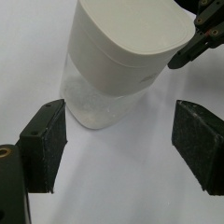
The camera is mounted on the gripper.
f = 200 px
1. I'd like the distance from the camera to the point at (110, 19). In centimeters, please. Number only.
13.6
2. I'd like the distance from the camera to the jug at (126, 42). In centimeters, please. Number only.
13.2
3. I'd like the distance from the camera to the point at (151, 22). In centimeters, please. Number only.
14.0
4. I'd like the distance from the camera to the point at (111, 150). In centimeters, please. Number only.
21.0
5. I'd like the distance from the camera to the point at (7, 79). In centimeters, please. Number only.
21.1
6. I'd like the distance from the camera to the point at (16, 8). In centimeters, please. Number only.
26.7
